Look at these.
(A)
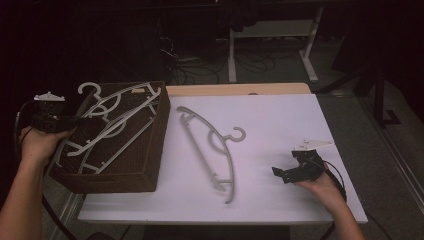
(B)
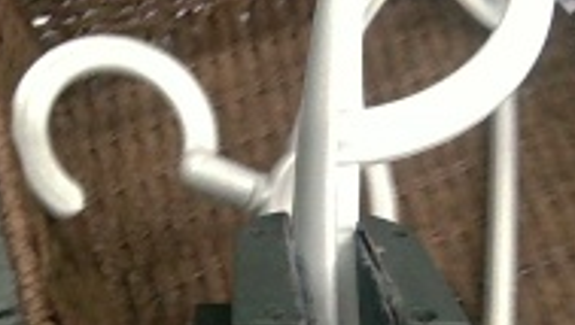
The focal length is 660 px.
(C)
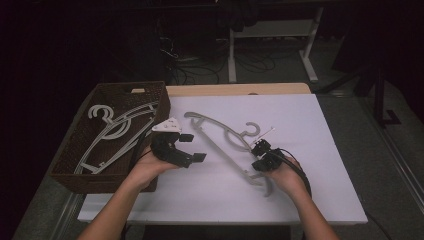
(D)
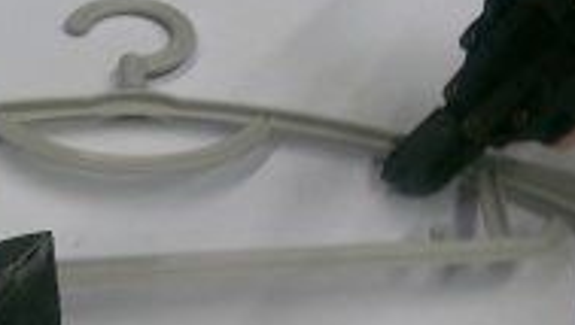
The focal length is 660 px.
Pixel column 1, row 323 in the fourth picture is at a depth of 7.5 centimeters.
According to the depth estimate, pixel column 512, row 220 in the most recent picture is 30.3 centimeters from the camera.
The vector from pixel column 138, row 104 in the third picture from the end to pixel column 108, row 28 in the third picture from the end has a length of 4.0 centimeters.
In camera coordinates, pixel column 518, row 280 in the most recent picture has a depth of 28.1 centimeters.
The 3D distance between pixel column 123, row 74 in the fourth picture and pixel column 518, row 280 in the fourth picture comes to 20.3 centimeters.
